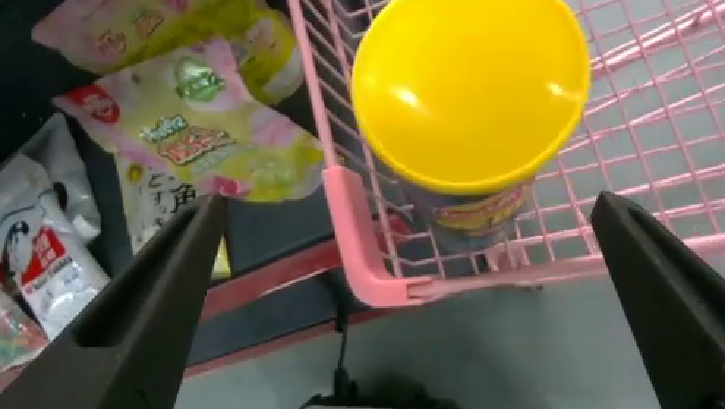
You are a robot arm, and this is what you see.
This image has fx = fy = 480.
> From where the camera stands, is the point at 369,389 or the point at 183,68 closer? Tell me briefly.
Should be the point at 183,68.
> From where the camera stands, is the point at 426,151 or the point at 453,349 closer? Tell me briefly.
Should be the point at 426,151.
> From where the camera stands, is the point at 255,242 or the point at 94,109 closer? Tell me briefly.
Should be the point at 94,109.
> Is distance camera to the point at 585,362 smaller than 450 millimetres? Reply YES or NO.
NO
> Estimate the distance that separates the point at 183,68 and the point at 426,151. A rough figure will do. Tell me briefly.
~268 millimetres
